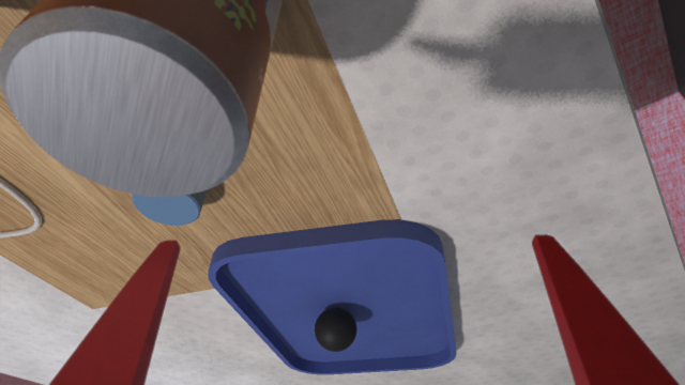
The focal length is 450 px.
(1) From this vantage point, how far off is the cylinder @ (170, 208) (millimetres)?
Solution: That's 308 mm.
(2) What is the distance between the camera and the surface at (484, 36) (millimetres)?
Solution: It's roughly 232 mm from the lens.
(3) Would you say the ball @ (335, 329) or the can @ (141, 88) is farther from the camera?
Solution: The farther one is the ball.
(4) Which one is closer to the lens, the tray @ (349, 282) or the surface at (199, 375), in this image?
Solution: The tray @ (349, 282) is nearer the lens.
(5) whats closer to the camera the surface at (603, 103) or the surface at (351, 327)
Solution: Should be the surface at (603, 103).
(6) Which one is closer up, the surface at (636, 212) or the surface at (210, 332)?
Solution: The surface at (636, 212) sits closer.
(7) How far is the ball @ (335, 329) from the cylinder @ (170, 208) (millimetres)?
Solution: My estimate is 207 mm.
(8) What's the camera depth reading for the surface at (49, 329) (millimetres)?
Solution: Somewhere near 534 mm.
